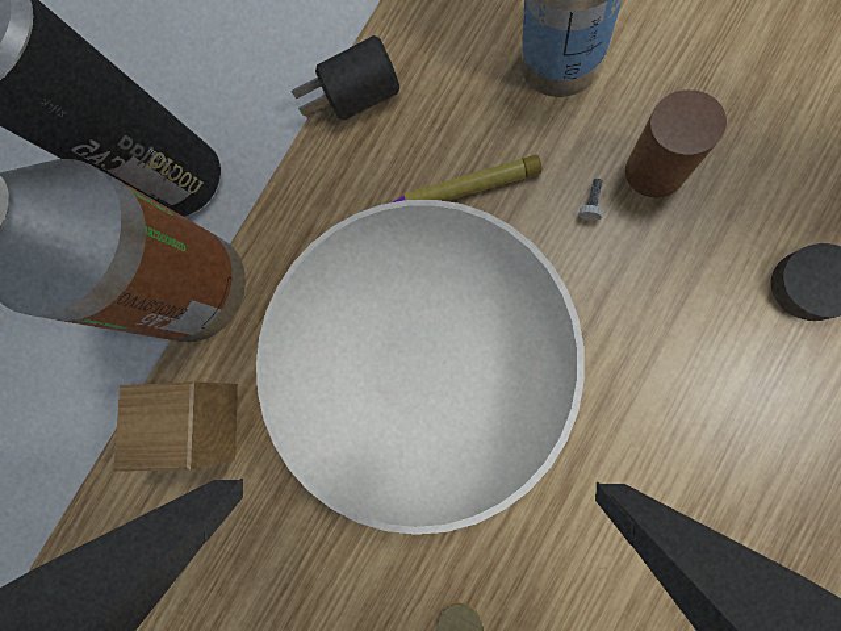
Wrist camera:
Say how far the tool tip is from the cap at [810, 281]. Round it. Reply in plain English. -> The separation between the fingertips and the cap at [810, 281] measures 9 inches.
How far in front of the end effector tip, along its axis, is the pen? Round it. Reply in plain English. -> The pen lies ahead of the gripper tips, along the gripper axis, by 6 inches.
Suppose you drive the end effector forward by 10 inches. Would you still come up short of the surface at [485, 438]? -> No
